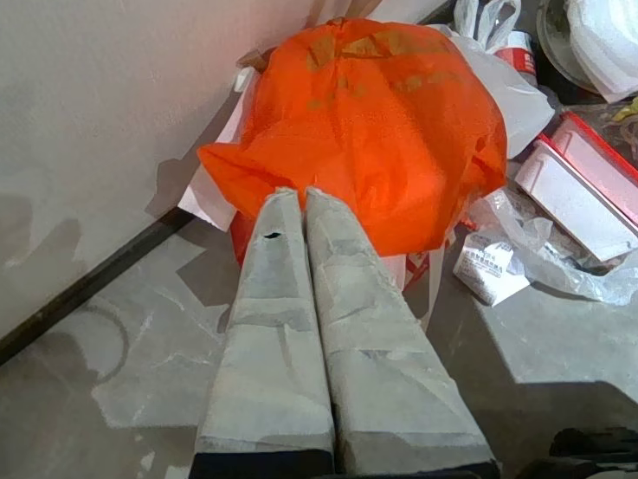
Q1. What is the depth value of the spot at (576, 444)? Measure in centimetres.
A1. 61.9

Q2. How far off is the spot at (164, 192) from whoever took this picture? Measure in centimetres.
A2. 59.9

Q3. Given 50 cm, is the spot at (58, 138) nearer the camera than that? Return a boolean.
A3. True

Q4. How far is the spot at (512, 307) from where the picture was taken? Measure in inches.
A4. 28.4

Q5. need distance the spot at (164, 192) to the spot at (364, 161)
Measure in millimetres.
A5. 276

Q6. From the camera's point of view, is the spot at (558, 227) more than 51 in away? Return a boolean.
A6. False

